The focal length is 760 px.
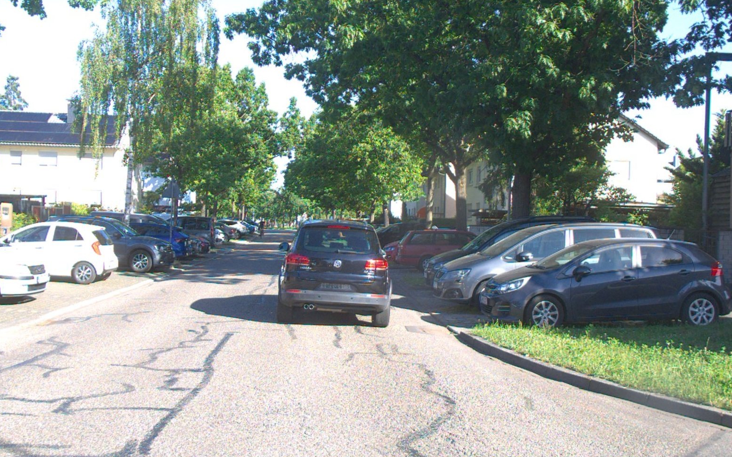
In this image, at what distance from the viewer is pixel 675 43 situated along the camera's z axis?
652 inches

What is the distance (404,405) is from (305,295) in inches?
187

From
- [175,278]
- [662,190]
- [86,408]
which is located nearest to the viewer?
[86,408]

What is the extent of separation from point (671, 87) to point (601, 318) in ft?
18.9

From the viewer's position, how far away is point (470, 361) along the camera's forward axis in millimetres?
9309

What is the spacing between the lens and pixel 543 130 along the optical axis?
61.6ft

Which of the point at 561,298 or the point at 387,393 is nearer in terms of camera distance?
the point at 387,393

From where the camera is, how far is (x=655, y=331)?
1188cm

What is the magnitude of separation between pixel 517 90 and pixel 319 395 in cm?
1305

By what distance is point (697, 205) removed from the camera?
2460 centimetres

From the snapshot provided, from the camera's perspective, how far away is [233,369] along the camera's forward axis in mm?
8163

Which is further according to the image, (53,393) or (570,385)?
(570,385)

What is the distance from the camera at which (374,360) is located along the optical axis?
9064 millimetres

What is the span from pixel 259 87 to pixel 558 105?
4078cm

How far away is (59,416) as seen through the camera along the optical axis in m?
6.13

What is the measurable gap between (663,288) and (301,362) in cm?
673

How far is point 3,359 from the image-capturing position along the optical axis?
905 cm

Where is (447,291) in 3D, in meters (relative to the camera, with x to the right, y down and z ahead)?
(1.60, 1.20, 15.10)

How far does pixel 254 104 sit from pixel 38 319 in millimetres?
46069

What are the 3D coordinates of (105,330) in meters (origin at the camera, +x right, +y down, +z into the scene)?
(-3.96, 1.49, 11.47)

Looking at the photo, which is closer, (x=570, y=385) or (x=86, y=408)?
(x=86, y=408)

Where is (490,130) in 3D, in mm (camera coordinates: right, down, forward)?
(3476, -2605, 21439)

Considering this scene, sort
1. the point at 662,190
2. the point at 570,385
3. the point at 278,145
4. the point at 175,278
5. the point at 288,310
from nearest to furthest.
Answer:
the point at 570,385 < the point at 288,310 < the point at 175,278 < the point at 662,190 < the point at 278,145
